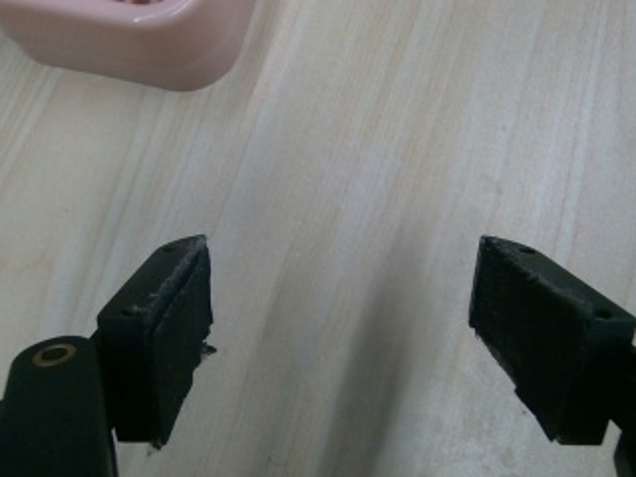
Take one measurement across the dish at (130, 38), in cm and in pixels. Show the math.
Actual size ≈ 7.5 cm
Edge pixels: (18, 45), (241, 45)
Size in pixels = 241 − 18 = 223 px
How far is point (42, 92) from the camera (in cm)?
15.2
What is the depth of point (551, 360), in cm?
7.3
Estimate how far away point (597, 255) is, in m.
0.133
